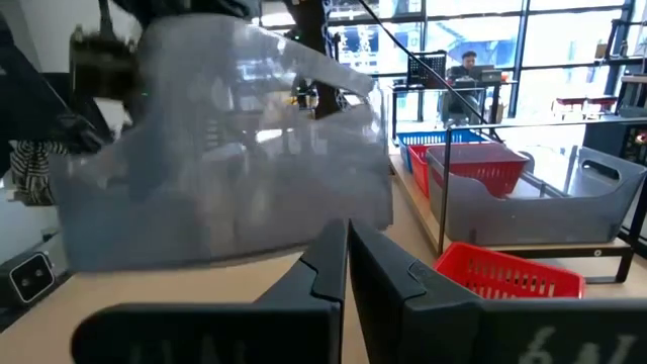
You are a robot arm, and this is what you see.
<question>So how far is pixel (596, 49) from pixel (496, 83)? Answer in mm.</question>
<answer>930 mm.</answer>
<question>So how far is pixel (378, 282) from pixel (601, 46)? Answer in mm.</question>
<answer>4100 mm.</answer>
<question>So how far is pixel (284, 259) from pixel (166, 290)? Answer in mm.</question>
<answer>145 mm.</answer>
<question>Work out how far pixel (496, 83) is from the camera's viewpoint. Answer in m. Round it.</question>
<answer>3.14 m.</answer>
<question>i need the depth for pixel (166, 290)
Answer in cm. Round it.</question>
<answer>39 cm.</answer>
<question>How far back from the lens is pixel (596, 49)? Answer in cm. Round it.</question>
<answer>304 cm.</answer>
